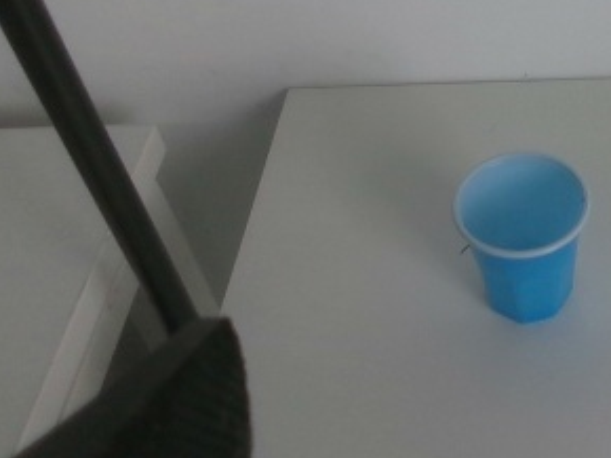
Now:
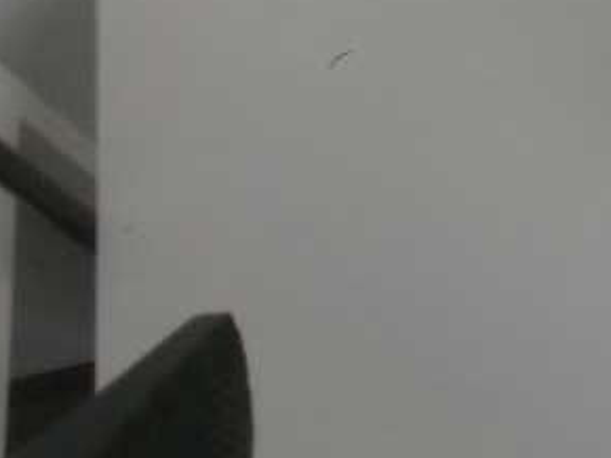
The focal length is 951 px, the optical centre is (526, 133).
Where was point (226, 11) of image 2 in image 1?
[381, 184]
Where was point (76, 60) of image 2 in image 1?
[223, 200]
